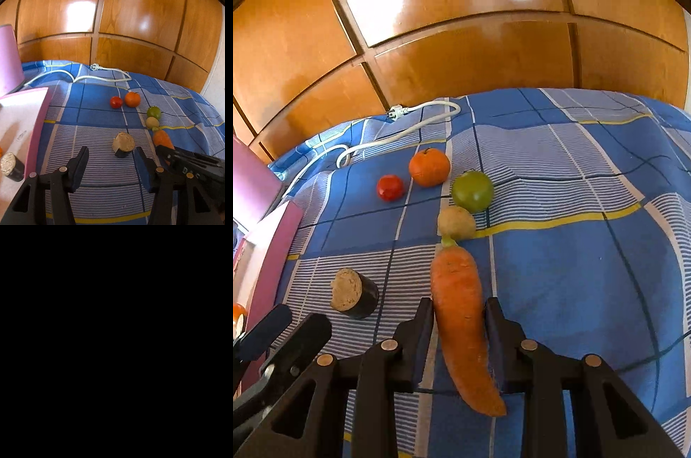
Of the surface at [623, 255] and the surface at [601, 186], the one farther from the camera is the surface at [601, 186].
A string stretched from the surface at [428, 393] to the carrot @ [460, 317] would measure 0.050 m.
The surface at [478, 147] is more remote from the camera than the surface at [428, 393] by 0.125 m.
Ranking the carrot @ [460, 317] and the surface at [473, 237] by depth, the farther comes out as the surface at [473, 237].
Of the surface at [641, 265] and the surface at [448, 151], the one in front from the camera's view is the surface at [641, 265].
